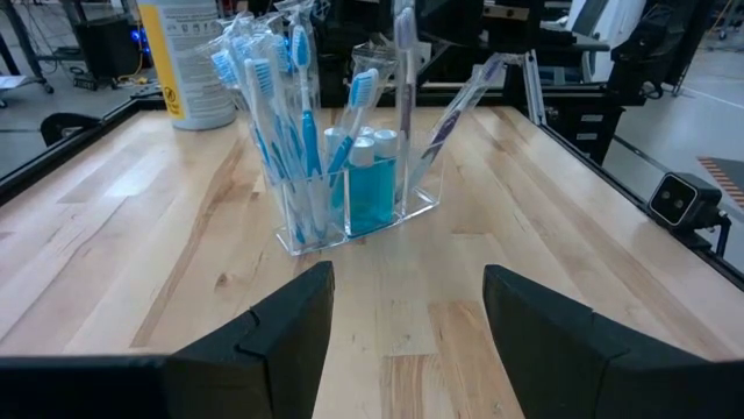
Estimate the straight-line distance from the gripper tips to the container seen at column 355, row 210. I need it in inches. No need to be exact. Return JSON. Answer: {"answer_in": 11}
